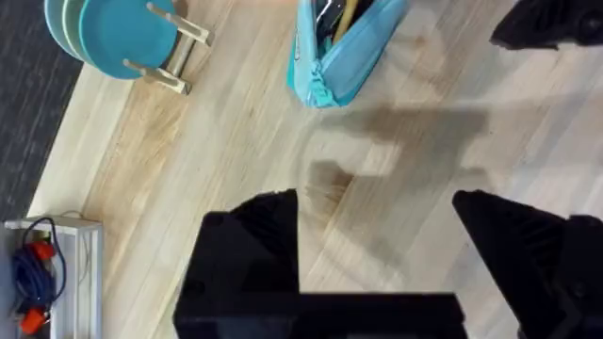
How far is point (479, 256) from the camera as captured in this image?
36.1 cm

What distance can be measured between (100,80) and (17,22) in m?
1.643

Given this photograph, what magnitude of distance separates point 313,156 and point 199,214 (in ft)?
0.556

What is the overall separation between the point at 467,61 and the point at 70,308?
0.588 m

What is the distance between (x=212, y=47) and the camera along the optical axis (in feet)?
1.411

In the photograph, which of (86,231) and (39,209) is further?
(39,209)

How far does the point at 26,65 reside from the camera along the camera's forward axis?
161.0cm

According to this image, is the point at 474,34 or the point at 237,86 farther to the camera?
the point at 237,86

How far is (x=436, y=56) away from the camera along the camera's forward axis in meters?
0.363

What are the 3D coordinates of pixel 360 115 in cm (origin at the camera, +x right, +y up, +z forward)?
(6.9, 6.5, 38.7)

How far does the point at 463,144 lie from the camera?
36.0 cm

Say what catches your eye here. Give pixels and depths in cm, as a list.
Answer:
- bag (344,52): 29.8 cm

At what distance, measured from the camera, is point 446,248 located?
1.212 ft

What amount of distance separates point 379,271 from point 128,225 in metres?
0.341

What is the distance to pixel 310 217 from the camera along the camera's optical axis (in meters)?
0.408

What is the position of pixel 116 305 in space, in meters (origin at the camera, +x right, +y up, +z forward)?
(-0.260, -0.189, 0.489)

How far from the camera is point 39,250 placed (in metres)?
0.453

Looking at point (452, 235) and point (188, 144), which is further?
point (188, 144)
